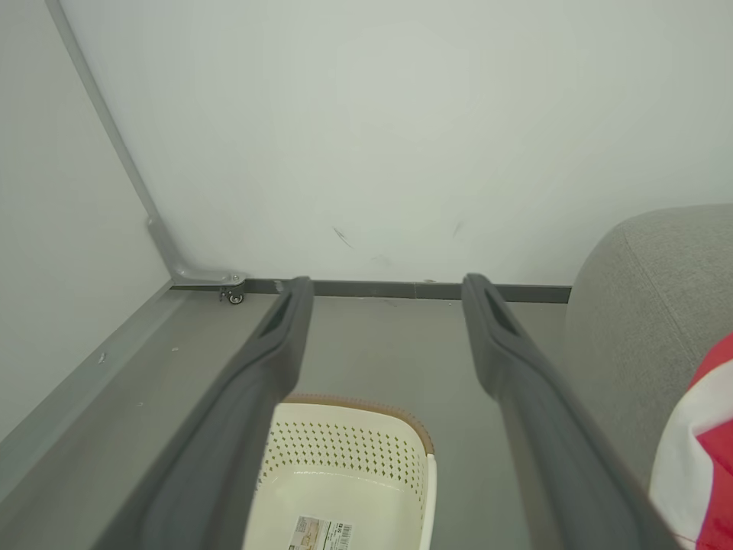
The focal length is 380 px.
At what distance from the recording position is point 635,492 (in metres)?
0.054

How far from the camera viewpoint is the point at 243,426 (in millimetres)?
68

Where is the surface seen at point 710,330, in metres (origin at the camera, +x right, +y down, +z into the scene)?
(0.279, 0.044, 0.290)

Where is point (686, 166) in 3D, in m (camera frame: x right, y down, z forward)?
(0.544, -0.185, 0.627)

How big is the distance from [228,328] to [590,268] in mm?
813

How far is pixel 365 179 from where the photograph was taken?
80.2cm

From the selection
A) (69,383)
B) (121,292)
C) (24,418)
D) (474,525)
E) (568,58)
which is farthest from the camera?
(121,292)

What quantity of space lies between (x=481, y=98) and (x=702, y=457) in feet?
2.041

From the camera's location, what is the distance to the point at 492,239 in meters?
0.802

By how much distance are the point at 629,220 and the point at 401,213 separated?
44.1cm

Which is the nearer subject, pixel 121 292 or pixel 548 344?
pixel 548 344

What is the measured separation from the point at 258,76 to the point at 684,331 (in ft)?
2.554

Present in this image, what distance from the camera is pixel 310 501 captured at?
56.2cm

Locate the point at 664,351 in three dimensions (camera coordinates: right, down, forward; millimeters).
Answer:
(256, 65, 309)

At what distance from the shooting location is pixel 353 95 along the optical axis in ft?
2.349

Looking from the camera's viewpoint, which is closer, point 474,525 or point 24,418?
point 474,525

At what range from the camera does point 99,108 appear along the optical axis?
855mm

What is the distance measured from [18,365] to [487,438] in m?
0.868

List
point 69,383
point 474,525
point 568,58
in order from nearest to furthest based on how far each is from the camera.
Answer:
point 474,525 < point 568,58 < point 69,383

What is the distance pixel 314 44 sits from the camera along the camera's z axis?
2.252 feet

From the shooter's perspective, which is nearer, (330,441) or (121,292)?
(330,441)

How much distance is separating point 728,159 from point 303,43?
2.458 ft

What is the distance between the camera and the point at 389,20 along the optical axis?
0.633 m
